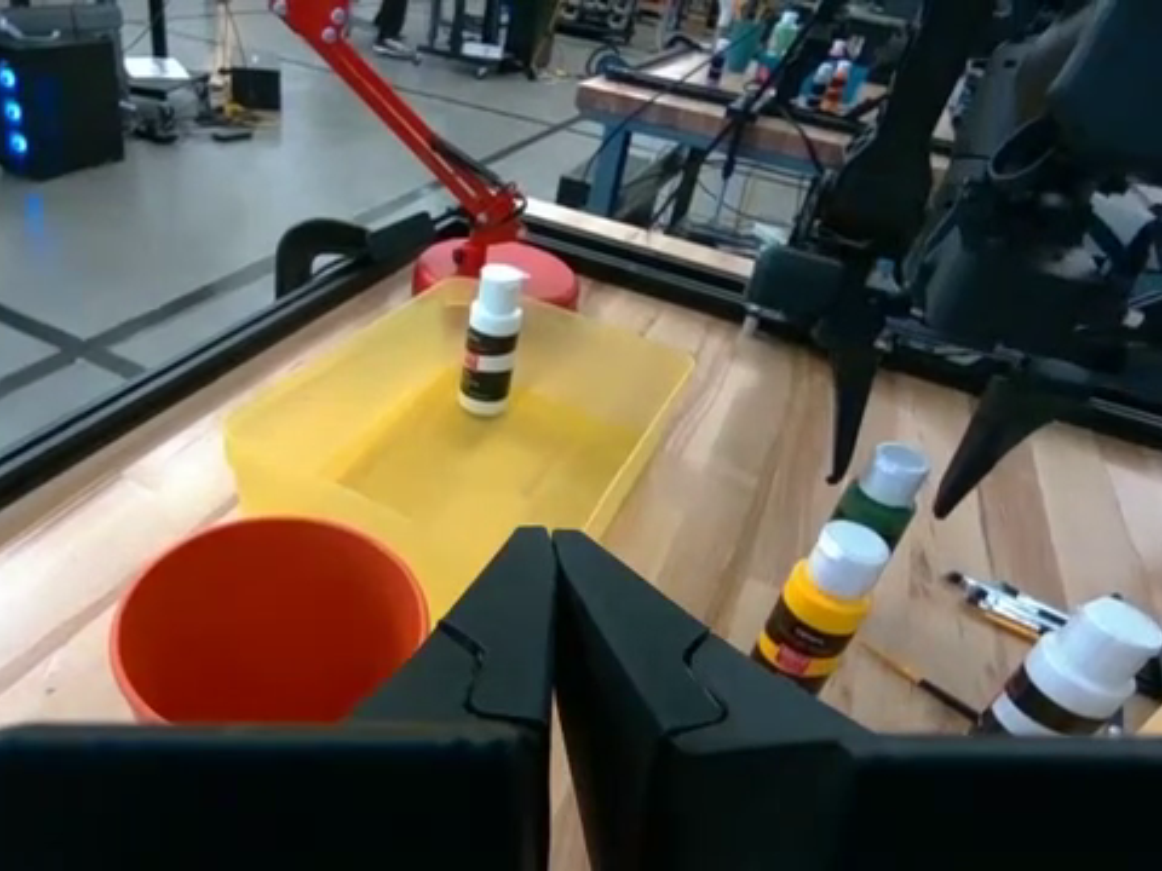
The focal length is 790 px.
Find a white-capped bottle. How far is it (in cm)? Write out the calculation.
Position in the image: (499, 298)
Opposite edges: (482, 415), (503, 264)
Size in pixels = sqrt((503 - 482)^2 + (415 - 264)^2) = 152 px
Actual size ≈ 10.2 cm
Depth = focal length * actual size / size in pixels = 790 * 10.2 / 152 = 53.0 cm
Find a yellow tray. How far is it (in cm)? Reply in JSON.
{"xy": [359, 448], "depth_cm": 49.3}
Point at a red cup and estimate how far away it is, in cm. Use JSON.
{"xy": [272, 615], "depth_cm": 26.7}
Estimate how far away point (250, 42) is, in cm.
488.0
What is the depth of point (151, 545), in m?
0.404
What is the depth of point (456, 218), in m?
0.776
